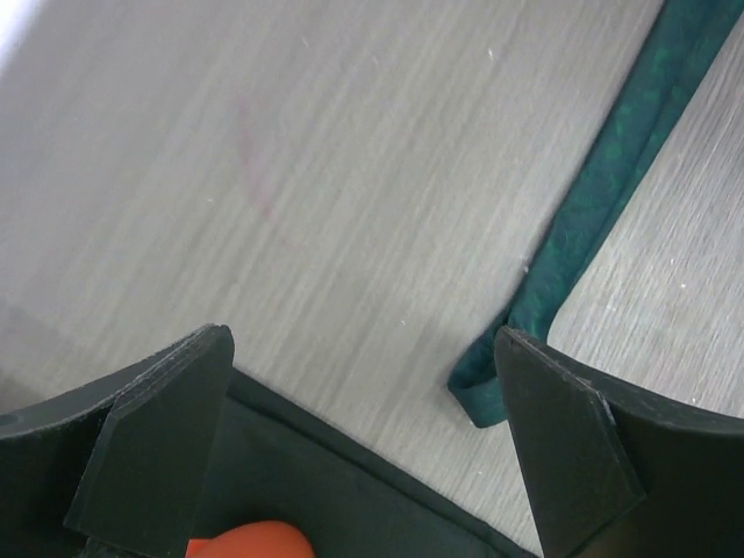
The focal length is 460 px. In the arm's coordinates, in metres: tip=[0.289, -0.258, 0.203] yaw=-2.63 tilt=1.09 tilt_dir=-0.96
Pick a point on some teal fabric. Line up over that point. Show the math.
Teal fabric: at (691, 29)
Where the gripper would land: (410, 357)
Error right in the picture ≈ 0.210 m
Error up in the picture ≈ 0.235 m
Picture right, in the arm's axes = (cos(yaw), sin(yaw)) = (cos(-2.63), sin(-2.63)) = (-0.872, -0.490)
Picture up, in the arm's axes = (-sin(yaw), cos(yaw)) = (0.490, -0.872)
Move = error right · picture right + error up · picture up = 0.210 · (-0.872, -0.490) + 0.235 · (0.490, -0.872) = (-0.068, -0.308) m
New position = tip + move = (0.289, -0.258) + (-0.068, -0.308) = (0.221, -0.566) m
Length of the move = √((-0.068)² + (-0.308)²) = 0.315 m
Lined up to begin with (within 0.02 m)? 0.315 ≥ 0.02, so no
